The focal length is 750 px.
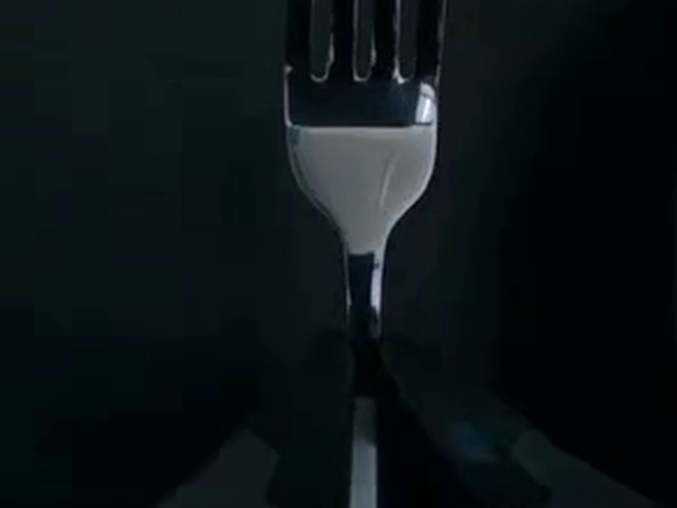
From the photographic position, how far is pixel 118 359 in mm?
123

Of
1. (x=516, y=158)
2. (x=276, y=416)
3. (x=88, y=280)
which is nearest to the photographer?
(x=276, y=416)

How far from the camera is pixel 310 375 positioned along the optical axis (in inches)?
3.47

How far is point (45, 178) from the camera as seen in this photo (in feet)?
0.400

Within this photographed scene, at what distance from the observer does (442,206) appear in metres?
0.148

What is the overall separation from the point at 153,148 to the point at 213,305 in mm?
29

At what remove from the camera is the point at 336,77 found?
0.107 m

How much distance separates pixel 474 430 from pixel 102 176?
80mm

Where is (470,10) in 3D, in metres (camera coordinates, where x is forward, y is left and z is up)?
(0.155, -0.027, 0.050)

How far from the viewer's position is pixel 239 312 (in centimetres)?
13.1

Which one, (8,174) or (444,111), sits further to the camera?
(444,111)

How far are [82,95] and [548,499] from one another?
10.0 centimetres

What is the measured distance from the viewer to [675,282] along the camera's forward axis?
0.132 meters

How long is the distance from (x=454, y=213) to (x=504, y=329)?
0.082 feet

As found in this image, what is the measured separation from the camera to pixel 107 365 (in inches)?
4.81

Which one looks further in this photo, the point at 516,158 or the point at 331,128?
the point at 516,158

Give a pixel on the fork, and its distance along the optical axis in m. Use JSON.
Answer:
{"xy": [363, 51], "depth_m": 0.108}

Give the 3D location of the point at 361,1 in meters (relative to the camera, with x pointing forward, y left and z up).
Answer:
(0.108, -0.003, 0.037)
